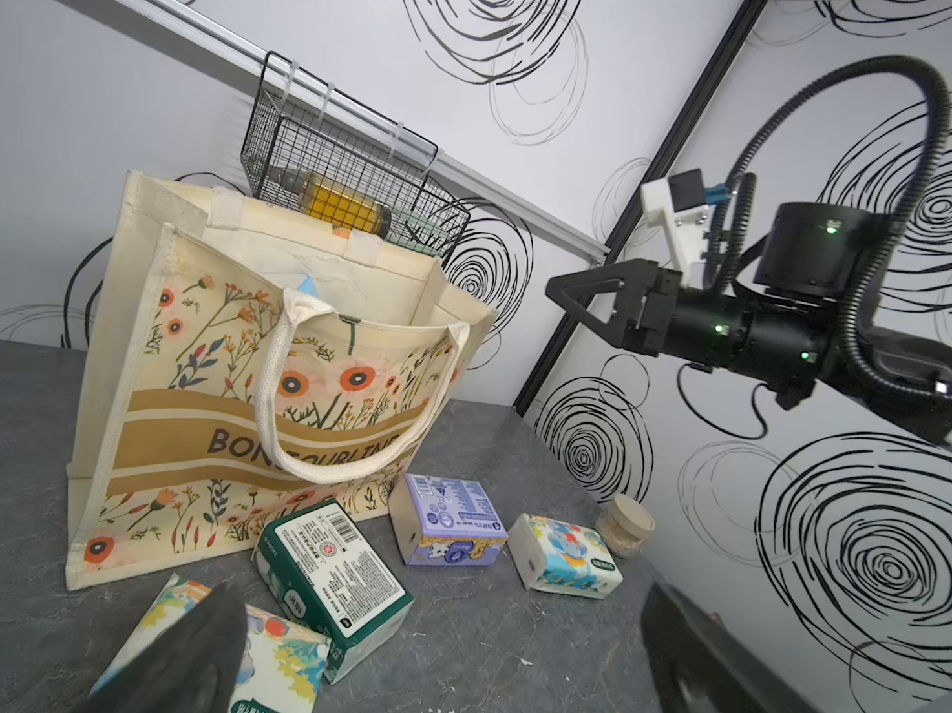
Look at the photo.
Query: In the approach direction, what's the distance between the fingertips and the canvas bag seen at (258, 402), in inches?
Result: Approximately 7.8 in
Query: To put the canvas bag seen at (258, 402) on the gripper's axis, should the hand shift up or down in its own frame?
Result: Down
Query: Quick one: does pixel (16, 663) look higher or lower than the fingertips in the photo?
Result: Lower
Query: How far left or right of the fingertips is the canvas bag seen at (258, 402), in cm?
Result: Left: 13.2 cm
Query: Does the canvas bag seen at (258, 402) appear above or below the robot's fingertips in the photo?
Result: Above
